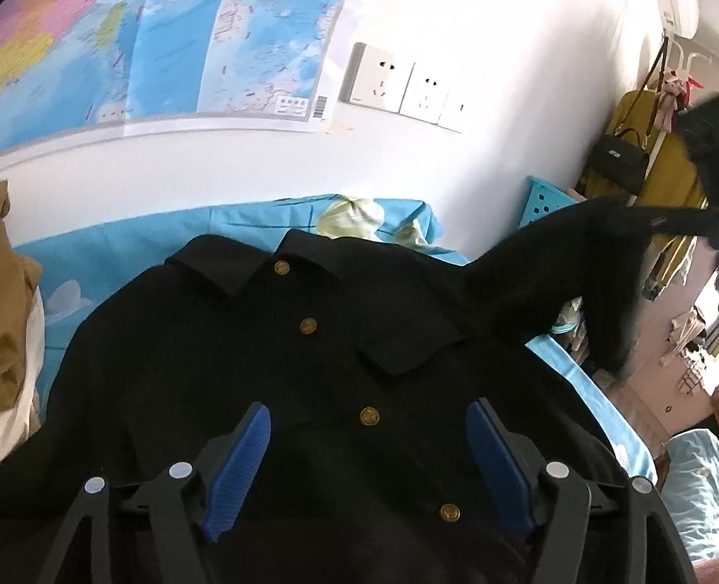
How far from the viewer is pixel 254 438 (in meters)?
0.09

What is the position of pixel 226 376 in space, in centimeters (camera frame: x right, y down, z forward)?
(-8.7, 5.4, 19.3)

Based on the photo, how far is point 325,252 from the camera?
32.0 cm

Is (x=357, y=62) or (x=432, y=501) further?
(x=357, y=62)

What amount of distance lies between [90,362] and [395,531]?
0.23 meters

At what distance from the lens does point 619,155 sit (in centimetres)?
69.2

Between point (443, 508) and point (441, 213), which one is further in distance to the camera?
point (441, 213)

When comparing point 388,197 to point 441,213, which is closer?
point 388,197

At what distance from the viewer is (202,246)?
0.867 ft

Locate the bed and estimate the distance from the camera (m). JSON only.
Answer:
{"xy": [102, 253], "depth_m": 0.258}

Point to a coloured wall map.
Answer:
(155, 38)

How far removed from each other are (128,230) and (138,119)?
0.12 m

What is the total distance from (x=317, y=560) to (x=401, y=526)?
54 millimetres

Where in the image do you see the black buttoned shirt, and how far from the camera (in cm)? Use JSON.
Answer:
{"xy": [286, 358], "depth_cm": 22.2}

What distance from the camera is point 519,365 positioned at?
26.5 centimetres

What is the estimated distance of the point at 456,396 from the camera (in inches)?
9.28

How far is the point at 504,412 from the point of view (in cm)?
23.4

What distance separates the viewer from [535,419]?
0.742ft

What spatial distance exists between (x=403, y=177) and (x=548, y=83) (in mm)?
439

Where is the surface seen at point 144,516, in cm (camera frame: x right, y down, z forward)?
(-5.2, 5.2, 5.0)
